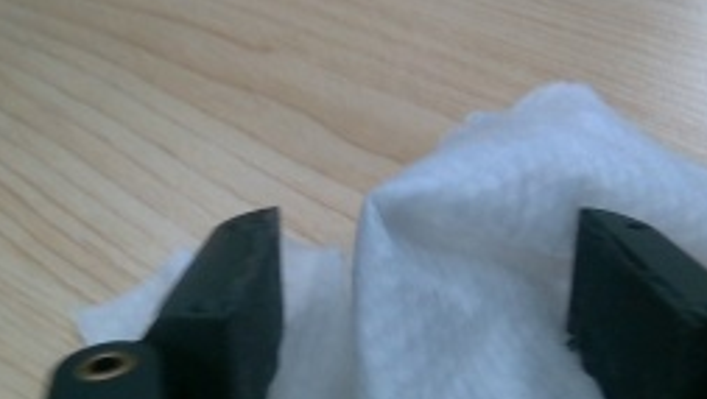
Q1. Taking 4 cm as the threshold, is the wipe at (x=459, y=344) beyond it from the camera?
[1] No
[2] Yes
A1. 2

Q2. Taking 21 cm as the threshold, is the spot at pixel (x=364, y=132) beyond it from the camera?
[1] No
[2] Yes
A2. 1

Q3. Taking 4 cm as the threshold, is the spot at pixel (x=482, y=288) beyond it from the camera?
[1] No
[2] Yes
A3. 2

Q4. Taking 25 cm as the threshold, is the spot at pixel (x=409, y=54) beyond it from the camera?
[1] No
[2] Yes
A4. 1

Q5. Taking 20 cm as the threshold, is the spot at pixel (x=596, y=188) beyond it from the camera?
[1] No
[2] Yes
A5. 1

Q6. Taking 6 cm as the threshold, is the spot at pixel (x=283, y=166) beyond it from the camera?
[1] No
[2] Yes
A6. 2

